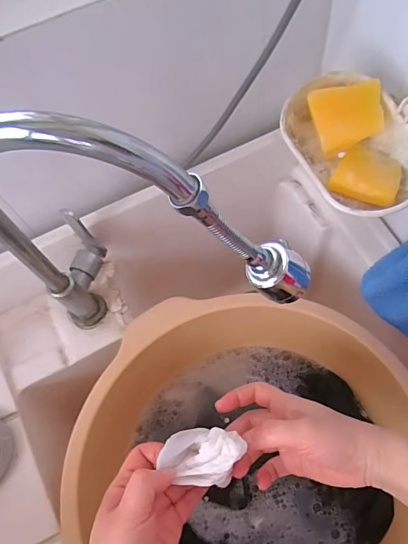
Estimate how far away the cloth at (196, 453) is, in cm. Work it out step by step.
Endpoints: (158, 454), (244, 454)
True size ≈ 6.9 cm
Apparent size = 244 - 158 = 86 px
Focal length ≈ 410 px
Distance from the camera = focal length * true size / apparent size = 410 * 6.9 / 86 = 32.9 cm
